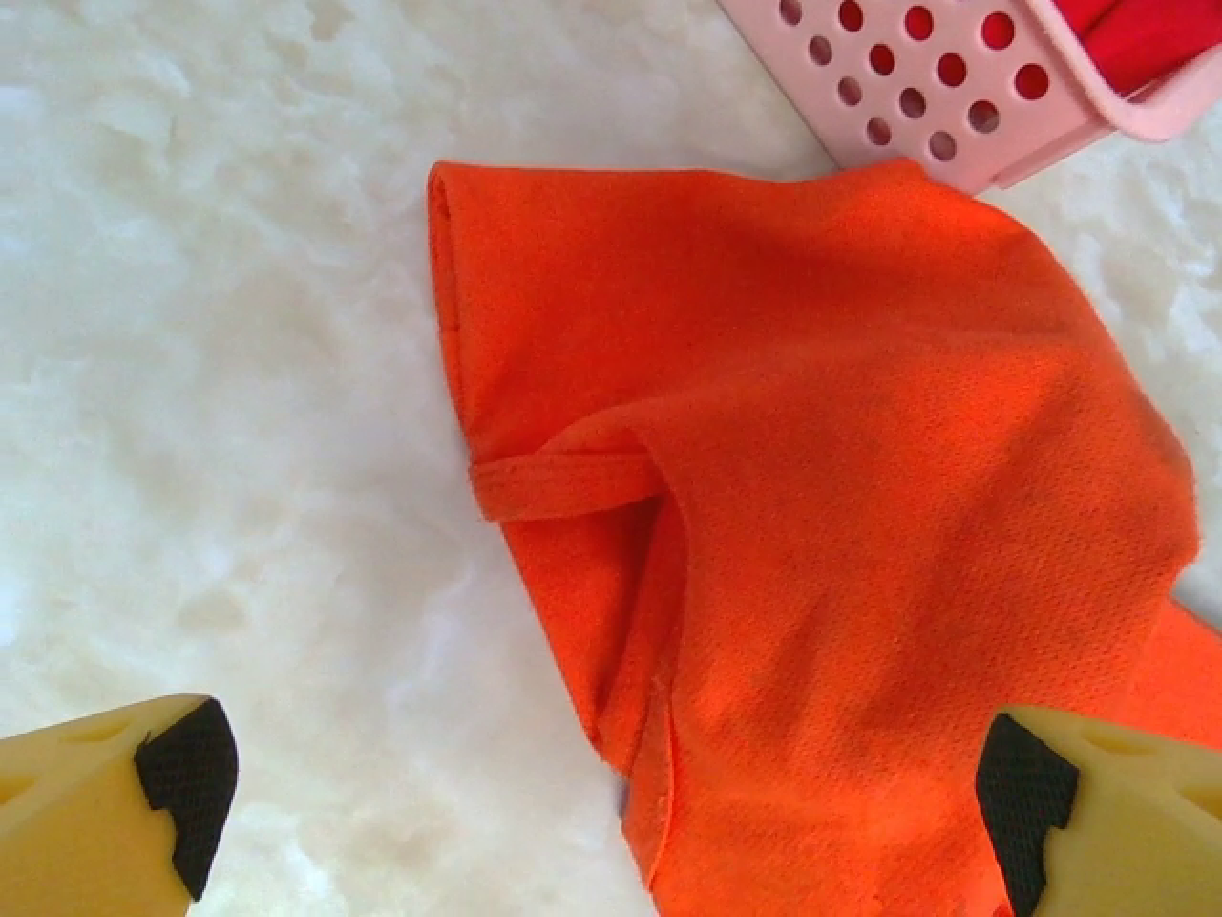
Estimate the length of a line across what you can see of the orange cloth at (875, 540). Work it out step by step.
True size ≈ 14.5 cm
Endpoints: (508, 540), (1196, 540)
Size in pixels = 1196 − 508 = 688 px
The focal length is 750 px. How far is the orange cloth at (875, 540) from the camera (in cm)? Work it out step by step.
Distance = focal length × true size ÷ size in pixels = 750 × 14.5 ÷ 688 = 15.8 cm
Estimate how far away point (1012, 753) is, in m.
0.087
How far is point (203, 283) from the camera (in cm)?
18.0
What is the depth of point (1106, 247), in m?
0.281
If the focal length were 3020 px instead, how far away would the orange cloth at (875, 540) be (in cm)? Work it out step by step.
Distance = focal length × true size ÷ size in pixels = 3020 × 14.5 ÷ 688 = 63.6 cm
